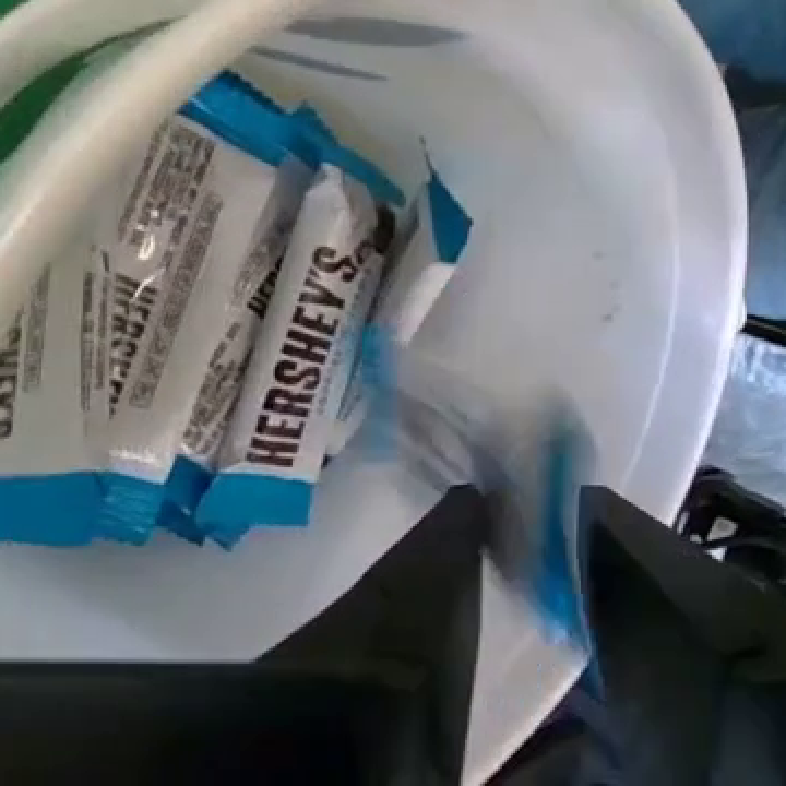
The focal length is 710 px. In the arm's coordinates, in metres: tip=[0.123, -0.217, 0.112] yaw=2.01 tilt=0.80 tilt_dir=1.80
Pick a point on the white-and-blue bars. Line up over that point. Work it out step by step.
White-and-blue bars: pixel (241, 328)
Where the gripper would land: (281, 374)
Offset right in the picture ~ -0.004 m
Offset up in the picture ~ 0.010 m
Picture right, in the arm's axes = (cos(yaw), sin(yaw)) = (cos(2.01), sin(2.01)) = (-0.425, 0.905)
Picture up, in the arm's axes = (-sin(yaw), cos(yaw)) = (-0.905, -0.425)
Move = offset right * picture right + offset up * picture up = -0.004 * (-0.425, 0.905) + 0.010 * (-0.905, -0.425) = (-0.007, -0.008) m
New position = tip + move = (0.123, -0.217) + (-0.007, -0.008) = (0.116, -0.225) m
Length of the move = sqrt((-0.007)**2 + (-0.008)**2) = 0.011 m
Lined up before the move (within 0.02 m)? 0.011 < 0.02, so yes
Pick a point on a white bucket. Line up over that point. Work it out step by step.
White bucket: pixel (645, 260)
Where the gripper would land: (281, 374)
Offset right in the picture ~ 0.058 m
Offset up in the picture ~ 0.024 m
Picture right, in the arm's axes = (cos(yaw), sin(yaw)) = (cos(2.01), sin(2.01)) = (-0.425, 0.905)
Picture up, in the arm's axes = (-sin(yaw), cos(yaw)) = (-0.905, -0.425)
Move = offset right * picture right + offset up * picture up = 0.058 * (-0.425, 0.905) + 0.024 * (-0.905, -0.425) = (-0.046, 0.042) m
New position = tip + move = (0.123, -0.217) + (-0.046, 0.042) = (0.077, -0.175) m
Length of the move = sqrt((-0.046)**2 + 0.042**2) = 0.062 m
Lined up before the move (within 0.02 m)? 0.062 >= 0.02, so no
